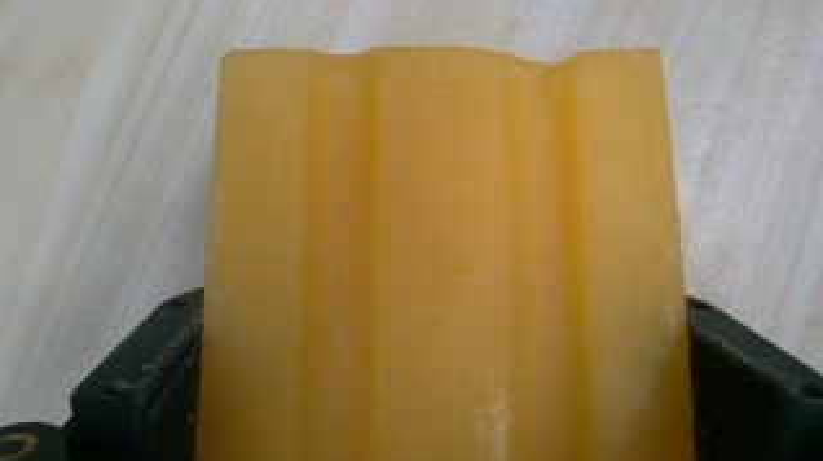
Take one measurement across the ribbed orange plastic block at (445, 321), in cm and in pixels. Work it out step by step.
Physical size: about 6.3 cm
Endpoints: (205, 321), (684, 321)
Size in the image = 684 - 205 = 479 px
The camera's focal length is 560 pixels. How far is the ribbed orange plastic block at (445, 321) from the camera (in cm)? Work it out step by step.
Depth = focal length * physical size / size in the image = 560 * 6.3 / 479 = 7.4 cm
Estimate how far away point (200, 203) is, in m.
0.120
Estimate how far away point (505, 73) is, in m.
0.076
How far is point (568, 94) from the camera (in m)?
0.077
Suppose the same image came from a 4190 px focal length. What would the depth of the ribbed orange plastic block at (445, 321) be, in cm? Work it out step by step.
Depth = focal length * physical size / size in the image = 4190 * 6.3 / 479 = 55.1 cm
